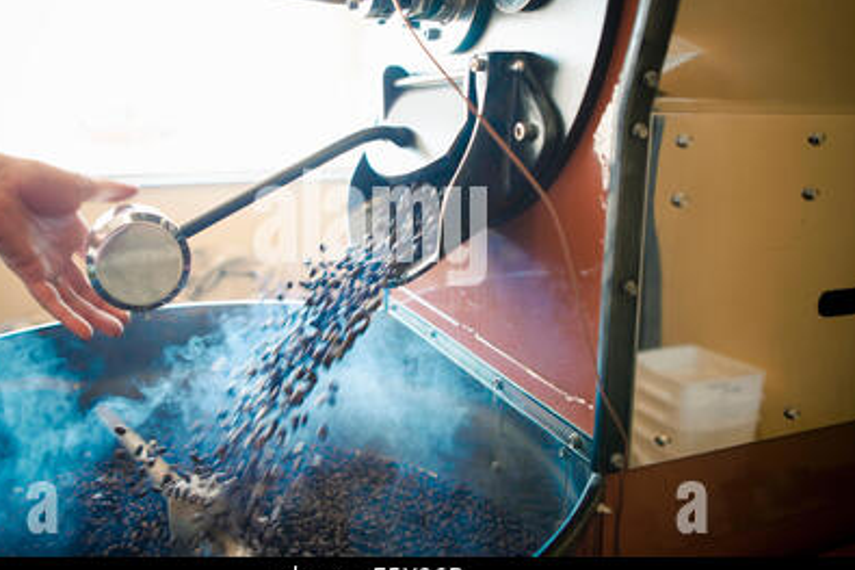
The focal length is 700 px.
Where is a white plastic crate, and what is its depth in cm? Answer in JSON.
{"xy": [691, 402], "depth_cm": 102.9}
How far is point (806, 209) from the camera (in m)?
1.07
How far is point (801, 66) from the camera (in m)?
1.10
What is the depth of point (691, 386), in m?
1.02
